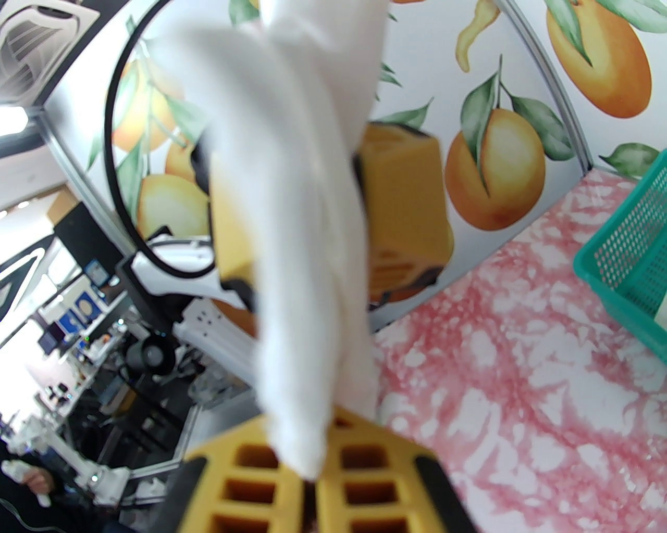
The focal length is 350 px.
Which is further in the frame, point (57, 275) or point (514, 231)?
point (57, 275)

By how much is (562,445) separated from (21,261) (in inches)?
201.87

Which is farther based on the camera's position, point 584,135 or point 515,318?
point 584,135

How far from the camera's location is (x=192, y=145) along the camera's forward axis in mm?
653

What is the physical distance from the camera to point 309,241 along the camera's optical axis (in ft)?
0.198

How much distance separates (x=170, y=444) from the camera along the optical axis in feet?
8.059

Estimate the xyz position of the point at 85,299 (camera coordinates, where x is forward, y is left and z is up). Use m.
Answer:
(3.831, 3.036, -0.637)

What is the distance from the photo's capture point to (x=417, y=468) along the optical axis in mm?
55

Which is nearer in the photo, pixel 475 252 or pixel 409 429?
pixel 409 429

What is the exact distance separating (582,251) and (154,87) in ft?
2.649

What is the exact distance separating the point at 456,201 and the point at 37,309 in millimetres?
4067

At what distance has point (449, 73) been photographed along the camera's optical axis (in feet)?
1.967

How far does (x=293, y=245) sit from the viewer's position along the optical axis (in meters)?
0.060

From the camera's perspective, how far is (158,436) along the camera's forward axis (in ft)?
8.822

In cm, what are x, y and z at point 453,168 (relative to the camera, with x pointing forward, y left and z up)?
(67.3, -29.3, 17.4)

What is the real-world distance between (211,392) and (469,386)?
75.3 centimetres

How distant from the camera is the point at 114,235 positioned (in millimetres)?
702
